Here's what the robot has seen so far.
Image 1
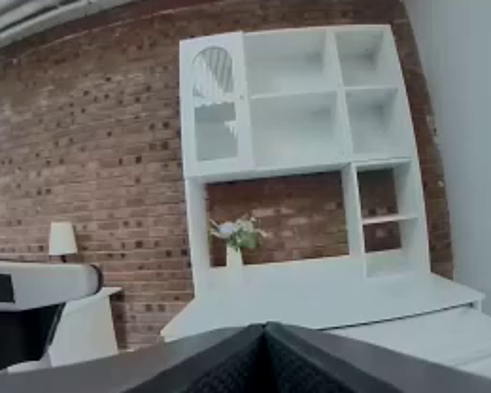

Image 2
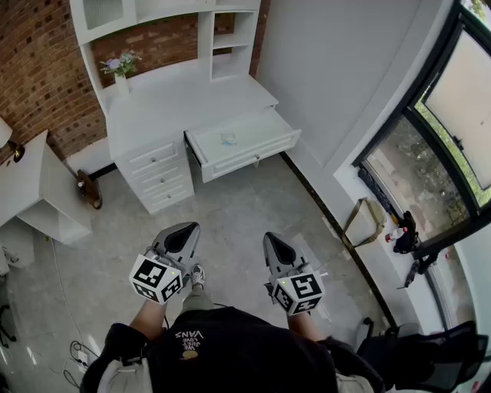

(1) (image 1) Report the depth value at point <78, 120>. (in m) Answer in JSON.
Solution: {"estimate_m": 1.67}
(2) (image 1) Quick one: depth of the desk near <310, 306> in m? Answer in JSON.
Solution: {"estimate_m": 0.94}
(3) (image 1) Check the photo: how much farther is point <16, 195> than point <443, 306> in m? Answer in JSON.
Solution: {"estimate_m": 0.97}
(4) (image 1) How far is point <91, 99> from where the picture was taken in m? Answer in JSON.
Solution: {"estimate_m": 1.67}
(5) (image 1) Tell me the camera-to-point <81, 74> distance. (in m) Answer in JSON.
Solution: {"estimate_m": 1.69}
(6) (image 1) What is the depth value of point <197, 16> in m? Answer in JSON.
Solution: {"estimate_m": 1.62}
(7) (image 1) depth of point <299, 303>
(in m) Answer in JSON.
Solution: {"estimate_m": 0.99}
